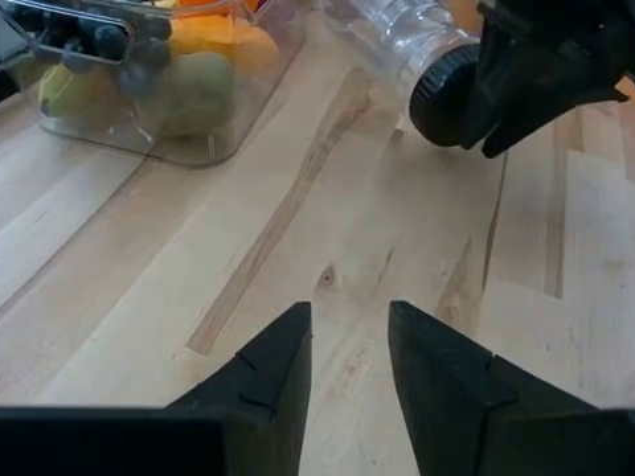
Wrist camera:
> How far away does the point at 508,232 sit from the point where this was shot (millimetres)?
About 273 millimetres.
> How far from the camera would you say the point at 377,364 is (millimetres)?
Approximately 208 millimetres.
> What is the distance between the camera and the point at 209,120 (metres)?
Depth: 0.273 metres.
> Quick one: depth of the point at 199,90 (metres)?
About 0.259 metres from the camera.
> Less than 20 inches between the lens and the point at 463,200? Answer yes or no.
yes
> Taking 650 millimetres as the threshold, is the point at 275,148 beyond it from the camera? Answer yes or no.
no
